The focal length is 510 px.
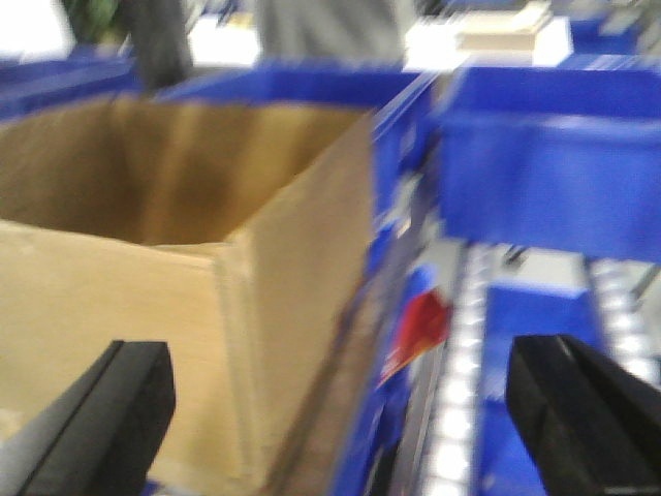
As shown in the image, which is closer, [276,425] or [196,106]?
[276,425]

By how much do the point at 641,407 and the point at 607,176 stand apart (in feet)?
1.845

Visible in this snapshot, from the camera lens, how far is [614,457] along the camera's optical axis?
0.264 ft

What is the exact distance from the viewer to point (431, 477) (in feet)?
1.276

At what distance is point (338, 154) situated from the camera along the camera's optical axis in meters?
0.412

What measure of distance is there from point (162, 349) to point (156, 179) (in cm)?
53.6

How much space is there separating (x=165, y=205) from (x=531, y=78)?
64.7cm

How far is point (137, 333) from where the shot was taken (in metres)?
0.280

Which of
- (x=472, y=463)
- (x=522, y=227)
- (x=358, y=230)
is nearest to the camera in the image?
(x=472, y=463)

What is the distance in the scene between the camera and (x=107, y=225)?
591 millimetres

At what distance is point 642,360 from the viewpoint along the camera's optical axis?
47.8cm

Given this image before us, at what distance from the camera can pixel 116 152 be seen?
591mm

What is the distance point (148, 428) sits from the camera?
0.335ft

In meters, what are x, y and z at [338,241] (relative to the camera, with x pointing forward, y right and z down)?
(0.441, 0.008, 0.009)

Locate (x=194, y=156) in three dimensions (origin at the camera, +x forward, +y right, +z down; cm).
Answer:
(59.0, -15.5, -8.6)

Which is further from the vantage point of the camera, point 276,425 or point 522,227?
point 522,227

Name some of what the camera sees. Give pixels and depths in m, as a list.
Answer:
- carton [125,279]: 0.261 m

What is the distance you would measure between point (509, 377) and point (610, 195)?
550 mm
